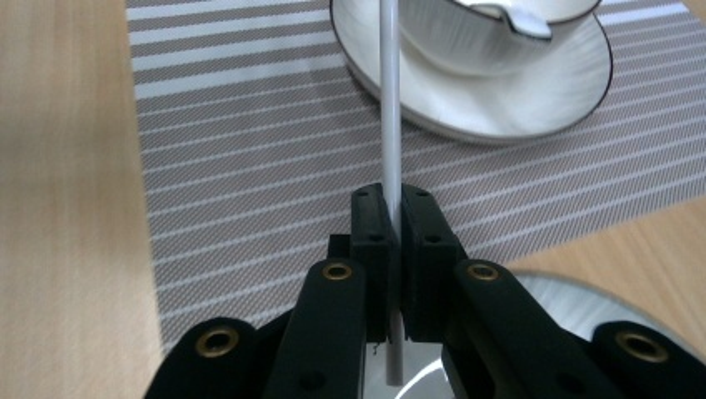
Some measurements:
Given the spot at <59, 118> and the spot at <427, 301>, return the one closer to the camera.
the spot at <427, 301>
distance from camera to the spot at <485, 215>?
0.200 m
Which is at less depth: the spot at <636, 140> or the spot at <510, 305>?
the spot at <510, 305>
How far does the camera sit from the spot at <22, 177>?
0.179 m
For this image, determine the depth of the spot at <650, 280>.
0.195 m
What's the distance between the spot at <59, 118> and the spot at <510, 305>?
0.239 m
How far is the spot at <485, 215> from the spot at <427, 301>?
0.137 m
